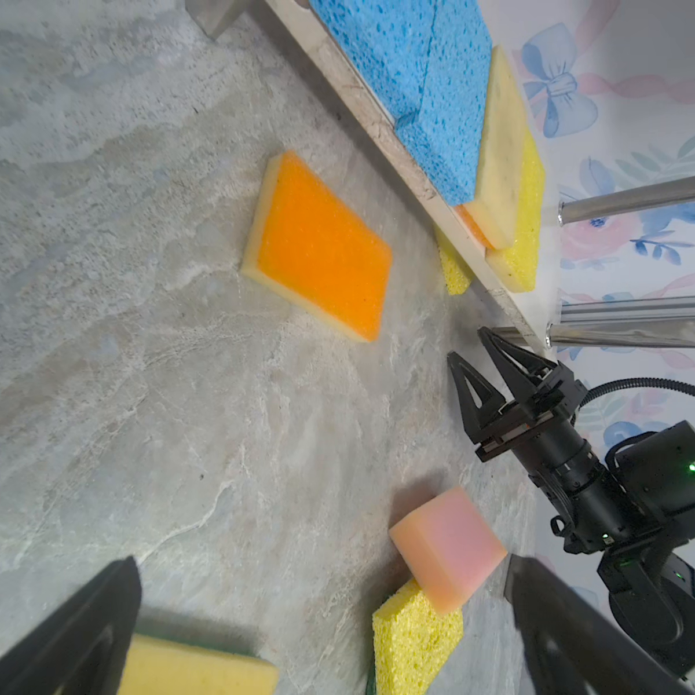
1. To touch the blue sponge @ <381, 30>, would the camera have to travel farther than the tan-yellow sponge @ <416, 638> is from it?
no
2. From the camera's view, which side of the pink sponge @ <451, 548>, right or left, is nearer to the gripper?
left
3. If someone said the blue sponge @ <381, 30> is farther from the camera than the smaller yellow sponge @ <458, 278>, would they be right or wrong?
wrong
